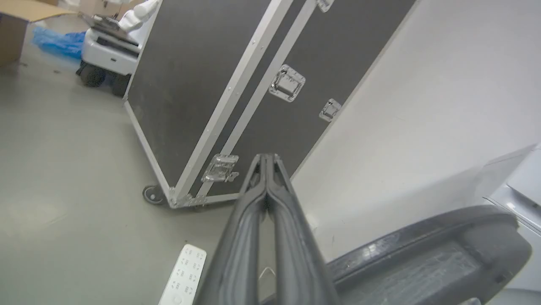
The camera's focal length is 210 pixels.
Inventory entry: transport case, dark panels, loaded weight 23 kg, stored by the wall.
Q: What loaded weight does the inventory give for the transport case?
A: The inventory gives a loaded weight of 23 kg.
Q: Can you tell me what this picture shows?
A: It shows a gripper pointing toward a dark wheeled case with metal edges and latches, with a grey floor, a white strip, a dark tray-like object and a wheeled machine around it.
Q: Distance of the black wheeled flight case at x=220, y=84 relative to the white power strip at x=181, y=275 (centimeters)? Roughly is fine. Digits only.
A: 69
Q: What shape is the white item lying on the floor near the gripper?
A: It is a long, narrow rectangle with rounded corners.
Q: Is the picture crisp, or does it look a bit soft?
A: It looks a bit soft and hazy, without much fine detail.
